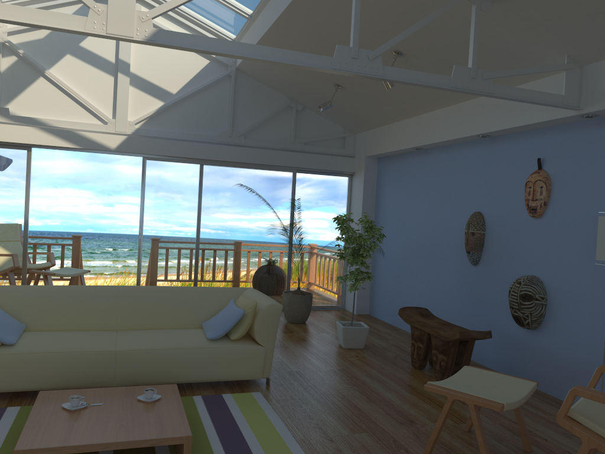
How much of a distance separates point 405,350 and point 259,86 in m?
3.97

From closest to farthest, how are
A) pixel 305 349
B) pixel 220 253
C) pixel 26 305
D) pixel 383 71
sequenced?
1. pixel 383 71
2. pixel 26 305
3. pixel 305 349
4. pixel 220 253

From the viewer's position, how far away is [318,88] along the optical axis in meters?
6.46

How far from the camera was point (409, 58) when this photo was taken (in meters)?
4.80

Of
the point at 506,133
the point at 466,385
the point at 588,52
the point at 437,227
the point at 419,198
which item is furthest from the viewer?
the point at 419,198

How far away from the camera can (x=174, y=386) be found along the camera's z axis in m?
3.34

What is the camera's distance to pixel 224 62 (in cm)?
691

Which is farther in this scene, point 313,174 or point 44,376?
point 313,174

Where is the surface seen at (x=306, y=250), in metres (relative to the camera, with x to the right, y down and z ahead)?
(0.06, 0.33, 7.49)

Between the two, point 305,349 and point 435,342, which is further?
point 305,349

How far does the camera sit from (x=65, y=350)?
357cm

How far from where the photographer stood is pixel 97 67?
647 cm

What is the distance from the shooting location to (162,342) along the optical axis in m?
3.85

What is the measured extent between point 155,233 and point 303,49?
299 centimetres

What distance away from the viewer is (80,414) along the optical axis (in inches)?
110

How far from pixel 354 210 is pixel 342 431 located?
4.51m

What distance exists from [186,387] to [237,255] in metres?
3.27

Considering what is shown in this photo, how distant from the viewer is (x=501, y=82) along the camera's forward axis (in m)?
4.54

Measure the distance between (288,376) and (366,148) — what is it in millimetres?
3836

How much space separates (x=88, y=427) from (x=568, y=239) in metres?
3.64

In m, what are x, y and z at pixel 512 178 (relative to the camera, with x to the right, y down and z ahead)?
(1.92, -0.44, 4.78)

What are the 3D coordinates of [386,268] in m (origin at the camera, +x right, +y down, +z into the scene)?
(1.12, 0.55, 6.94)

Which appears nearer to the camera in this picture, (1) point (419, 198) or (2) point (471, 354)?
(2) point (471, 354)
